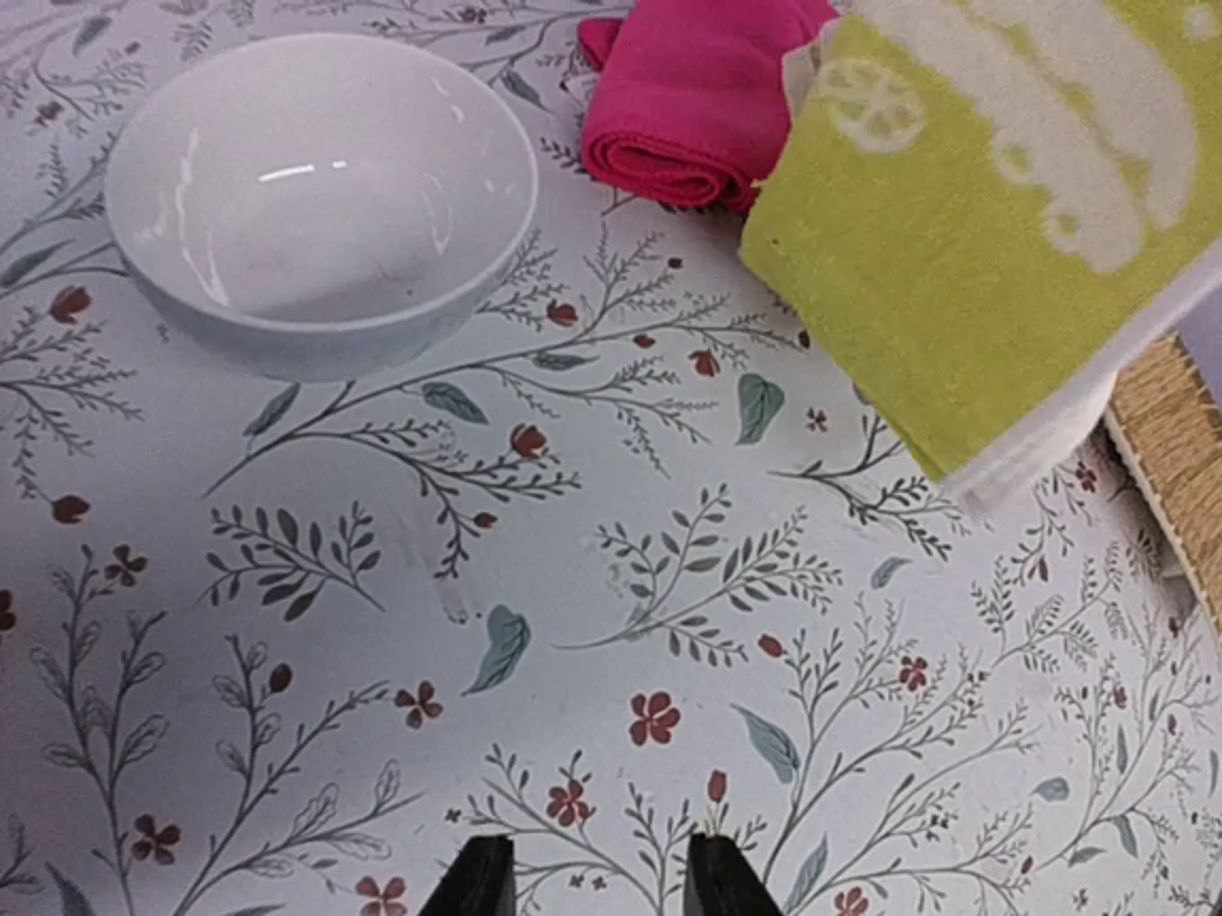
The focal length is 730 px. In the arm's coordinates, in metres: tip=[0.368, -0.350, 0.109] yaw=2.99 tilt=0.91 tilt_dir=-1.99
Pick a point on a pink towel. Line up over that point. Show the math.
Pink towel: at (687, 117)
Where the gripper would land: (484, 837)
Gap right in the image ≈ 0.054 m
Gap up in the image ≈ 0.254 m
Image right, in the arm's axes = (cos(yaw), sin(yaw)) = (cos(2.99), sin(2.99)) = (-0.989, 0.151)
Image up, in the arm's axes = (-sin(yaw), cos(yaw)) = (-0.151, -0.989)
Move = gap right × image right + gap up × image up = 0.054 × (-0.989, 0.151) + 0.254 × (-0.151, -0.989) = (-0.092, -0.243) m
Goal = tip + move = (0.368, -0.350) + (-0.092, -0.243) = (0.276, -0.593) m
Distance to move = √((-0.092)² + (-0.243)²) = 0.260 m
Lined up to begin with (within 0.02 m)? 0.260 ≥ 0.02, so no
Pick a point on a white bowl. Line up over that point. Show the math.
White bowl: at (319, 200)
Where the gripper would land: (484, 837)
Gap right in the image ≈ -0.072 m
Gap up in the image ≈ 0.182 m
Image right, in the arm's axes = (cos(yaw), sin(yaw)) = (cos(2.99), sin(2.99)) = (-0.989, 0.151)
Image up, in the arm's axes = (-sin(yaw), cos(yaw)) = (-0.151, -0.989)
Move = gap right × image right + gap up × image up = -0.072 × (-0.989, 0.151) + 0.182 × (-0.151, -0.989) = (0.044, -0.191) m
Goal = tip + move = (0.368, -0.350) + (0.044, -0.191) = (0.412, -0.541) m
Distance to move = √(0.044² + (-0.191)²) = 0.196 m
Lined up to begin with (within 0.02 m)? 0.196 ≥ 0.02, so no
